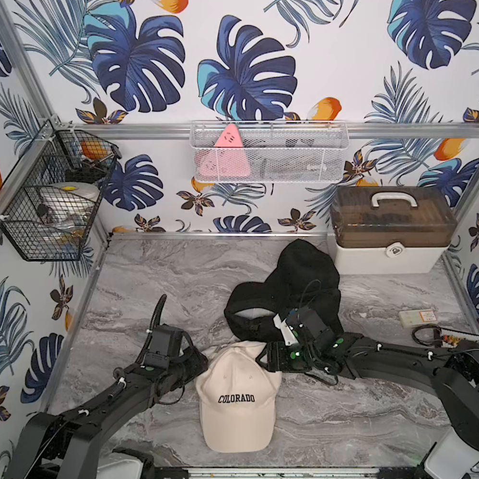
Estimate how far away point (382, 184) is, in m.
1.112
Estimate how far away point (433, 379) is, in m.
0.485
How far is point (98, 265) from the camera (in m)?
1.215
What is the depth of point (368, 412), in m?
0.868
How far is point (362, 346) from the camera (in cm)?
63.4
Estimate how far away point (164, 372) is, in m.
0.674
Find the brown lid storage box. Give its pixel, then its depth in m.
(409, 229), 1.045 m
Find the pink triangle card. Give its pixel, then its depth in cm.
(228, 157), 89.1 cm
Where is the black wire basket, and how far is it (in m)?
(47, 212), 0.858 m
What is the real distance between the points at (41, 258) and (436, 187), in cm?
109.7
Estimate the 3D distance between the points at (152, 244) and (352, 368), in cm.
82.4
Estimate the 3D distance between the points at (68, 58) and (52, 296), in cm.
59.0
